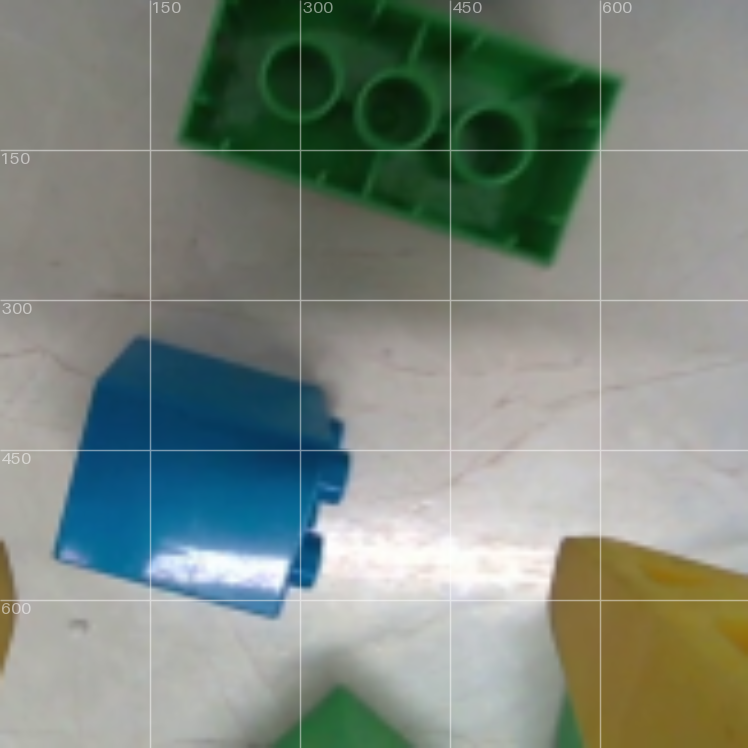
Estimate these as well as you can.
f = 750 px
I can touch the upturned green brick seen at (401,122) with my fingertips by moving 2.0 centimetres to the right, 4.4 centimetres up and 5.4 centimetres forward.
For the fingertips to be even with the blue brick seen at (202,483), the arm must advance 2.5 centimetres.
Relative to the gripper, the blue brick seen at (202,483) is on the left.
